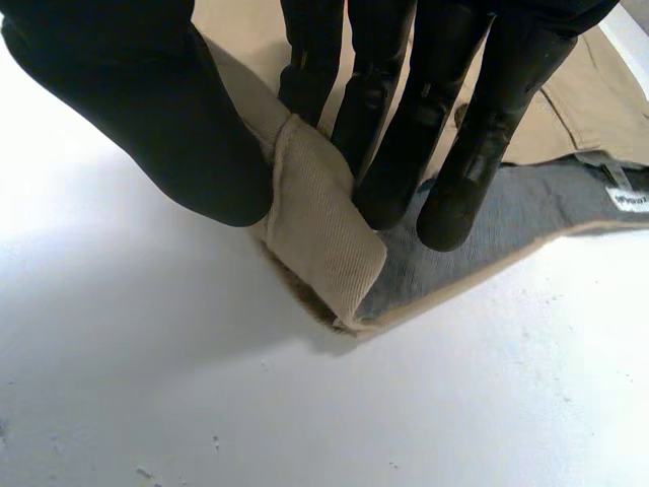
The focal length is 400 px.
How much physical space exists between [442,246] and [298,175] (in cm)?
4.6

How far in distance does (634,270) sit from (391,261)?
0.542 ft

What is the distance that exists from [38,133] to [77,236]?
3.7 cm

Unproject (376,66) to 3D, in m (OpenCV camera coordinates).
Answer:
(0.020, -0.061, 0.140)

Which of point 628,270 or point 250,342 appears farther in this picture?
point 628,270

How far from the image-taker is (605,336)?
0.185 metres

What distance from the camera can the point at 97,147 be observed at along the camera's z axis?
0.411 feet

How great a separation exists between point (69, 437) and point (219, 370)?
0.121 feet

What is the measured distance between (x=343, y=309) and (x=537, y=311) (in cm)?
10.4

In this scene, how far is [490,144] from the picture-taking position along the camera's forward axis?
4.46 inches

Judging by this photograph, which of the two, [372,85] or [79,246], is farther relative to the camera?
[372,85]

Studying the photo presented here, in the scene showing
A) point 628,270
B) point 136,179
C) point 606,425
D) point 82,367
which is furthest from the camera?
point 628,270

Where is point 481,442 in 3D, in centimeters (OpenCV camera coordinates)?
(5.4, 6.8, 13.4)

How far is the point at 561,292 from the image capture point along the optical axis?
0.608 feet

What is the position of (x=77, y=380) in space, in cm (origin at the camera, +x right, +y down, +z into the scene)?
(-6.0, 3.5, 9.7)

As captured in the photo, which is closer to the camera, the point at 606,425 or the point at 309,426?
the point at 309,426

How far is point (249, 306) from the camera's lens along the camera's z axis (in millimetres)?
122

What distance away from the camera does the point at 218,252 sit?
0.125 m

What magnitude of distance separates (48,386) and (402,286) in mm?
111

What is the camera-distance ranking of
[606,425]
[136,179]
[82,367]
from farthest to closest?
1. [606,425]
2. [136,179]
3. [82,367]

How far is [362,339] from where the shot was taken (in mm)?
133

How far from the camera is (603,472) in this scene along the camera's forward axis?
0.149 m

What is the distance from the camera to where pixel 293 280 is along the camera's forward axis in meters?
0.131
